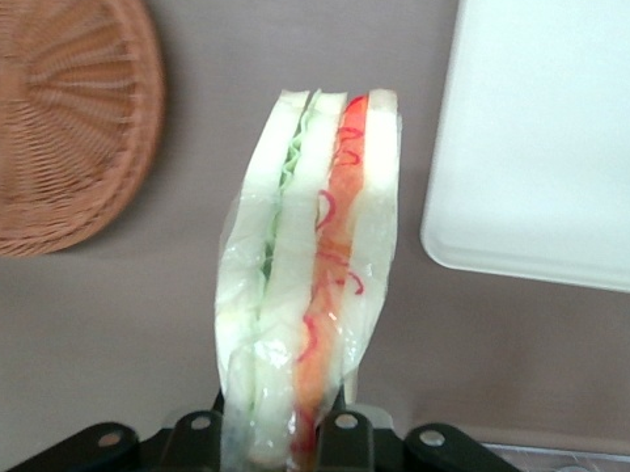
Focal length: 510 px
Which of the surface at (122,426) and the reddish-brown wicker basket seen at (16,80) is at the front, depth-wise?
the surface at (122,426)
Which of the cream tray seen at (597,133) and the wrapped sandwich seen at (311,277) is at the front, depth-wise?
the wrapped sandwich
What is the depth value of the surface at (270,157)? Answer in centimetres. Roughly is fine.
~17 centimetres
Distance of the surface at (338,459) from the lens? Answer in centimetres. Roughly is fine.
~10 centimetres
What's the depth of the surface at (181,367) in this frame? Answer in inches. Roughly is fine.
~21 inches
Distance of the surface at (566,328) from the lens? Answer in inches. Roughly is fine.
~19 inches
